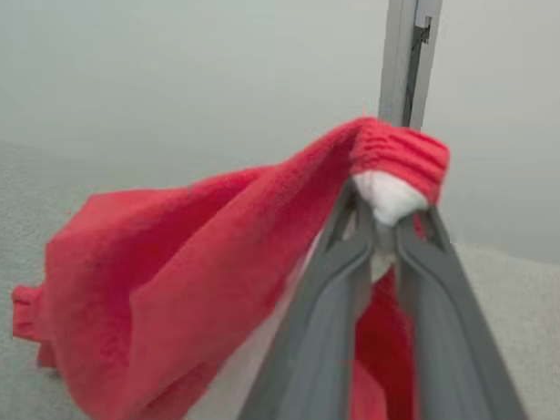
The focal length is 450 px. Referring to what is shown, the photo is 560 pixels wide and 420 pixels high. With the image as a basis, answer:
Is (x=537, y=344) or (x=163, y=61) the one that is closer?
(x=537, y=344)

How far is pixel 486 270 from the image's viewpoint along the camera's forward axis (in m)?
0.341

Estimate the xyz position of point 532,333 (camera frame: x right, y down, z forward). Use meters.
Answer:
(0.166, 0.085, 0.280)

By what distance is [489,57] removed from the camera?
522 millimetres

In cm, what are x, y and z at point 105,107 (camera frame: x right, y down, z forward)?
(-29.7, -18.0, 84.9)

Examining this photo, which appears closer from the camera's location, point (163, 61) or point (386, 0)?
point (386, 0)

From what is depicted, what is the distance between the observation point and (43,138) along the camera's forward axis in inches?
37.63

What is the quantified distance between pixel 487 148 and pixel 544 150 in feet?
0.255

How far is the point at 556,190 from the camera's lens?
565mm

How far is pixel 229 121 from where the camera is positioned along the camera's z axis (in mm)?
745

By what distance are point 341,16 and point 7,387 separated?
51.7cm

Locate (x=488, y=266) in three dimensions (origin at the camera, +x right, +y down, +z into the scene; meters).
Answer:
(0.168, 0.048, 0.347)

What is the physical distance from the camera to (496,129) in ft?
1.846

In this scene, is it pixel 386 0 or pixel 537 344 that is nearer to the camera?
pixel 537 344

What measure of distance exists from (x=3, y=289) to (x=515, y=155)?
0.560 metres

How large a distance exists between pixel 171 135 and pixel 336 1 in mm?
375

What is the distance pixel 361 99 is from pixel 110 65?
1.414 feet

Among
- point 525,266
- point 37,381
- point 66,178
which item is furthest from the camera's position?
point 66,178

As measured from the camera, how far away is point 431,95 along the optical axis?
58.2cm

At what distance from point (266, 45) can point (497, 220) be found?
0.431 metres

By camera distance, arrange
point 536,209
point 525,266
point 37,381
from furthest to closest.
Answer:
point 536,209 > point 525,266 > point 37,381

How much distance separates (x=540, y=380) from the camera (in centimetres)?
24.9

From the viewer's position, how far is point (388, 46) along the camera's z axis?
0.575 m
